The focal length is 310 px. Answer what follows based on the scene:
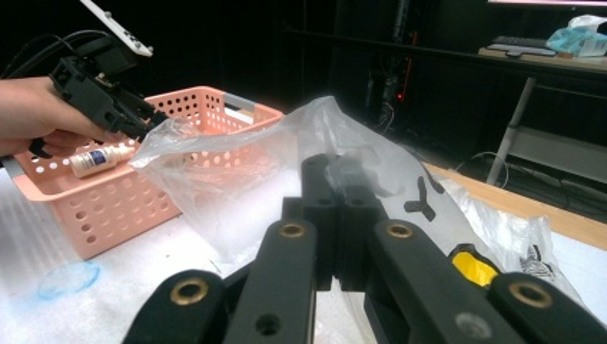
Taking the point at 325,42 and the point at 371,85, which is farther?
the point at 371,85

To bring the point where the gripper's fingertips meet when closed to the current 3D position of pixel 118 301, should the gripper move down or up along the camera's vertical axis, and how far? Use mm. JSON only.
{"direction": "down", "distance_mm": 106}

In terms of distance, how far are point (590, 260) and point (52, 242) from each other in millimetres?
561

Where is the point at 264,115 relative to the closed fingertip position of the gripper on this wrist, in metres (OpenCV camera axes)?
(-0.065, -0.088, 0.342)

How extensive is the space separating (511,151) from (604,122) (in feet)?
1.10

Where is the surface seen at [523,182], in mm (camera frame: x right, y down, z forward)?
(1131, 57, 1586)

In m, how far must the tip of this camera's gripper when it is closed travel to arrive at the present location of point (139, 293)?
0.24

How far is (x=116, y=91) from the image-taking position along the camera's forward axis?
1.120 ft

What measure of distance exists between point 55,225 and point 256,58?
1.21m

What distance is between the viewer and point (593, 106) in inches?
47.94

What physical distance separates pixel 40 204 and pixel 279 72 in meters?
1.20

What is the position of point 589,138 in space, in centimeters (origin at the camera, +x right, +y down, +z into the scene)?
(116.9, -13.6, 126.4)

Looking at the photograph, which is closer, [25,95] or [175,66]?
[25,95]

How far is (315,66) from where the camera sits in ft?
5.06

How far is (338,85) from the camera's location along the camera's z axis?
166.7cm

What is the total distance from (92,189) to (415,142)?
1861mm

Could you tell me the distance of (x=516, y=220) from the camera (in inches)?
13.52

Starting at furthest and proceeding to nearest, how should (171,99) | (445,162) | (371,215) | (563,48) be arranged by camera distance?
(445,162) > (563,48) > (171,99) > (371,215)

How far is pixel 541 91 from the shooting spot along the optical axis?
4.294 ft

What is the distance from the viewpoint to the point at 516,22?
145.6 centimetres

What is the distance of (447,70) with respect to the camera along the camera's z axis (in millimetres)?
1660

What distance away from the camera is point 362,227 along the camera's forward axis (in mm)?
81

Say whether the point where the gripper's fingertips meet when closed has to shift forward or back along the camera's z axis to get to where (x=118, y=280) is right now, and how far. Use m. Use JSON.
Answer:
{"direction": "forward", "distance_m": 0.174}

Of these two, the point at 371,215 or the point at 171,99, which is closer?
the point at 371,215

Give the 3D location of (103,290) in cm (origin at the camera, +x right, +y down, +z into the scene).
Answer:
(-17.8, 10.6, 27.7)

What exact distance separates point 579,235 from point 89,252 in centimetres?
54.6

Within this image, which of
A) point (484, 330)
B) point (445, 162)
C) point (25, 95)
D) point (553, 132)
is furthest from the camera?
point (445, 162)
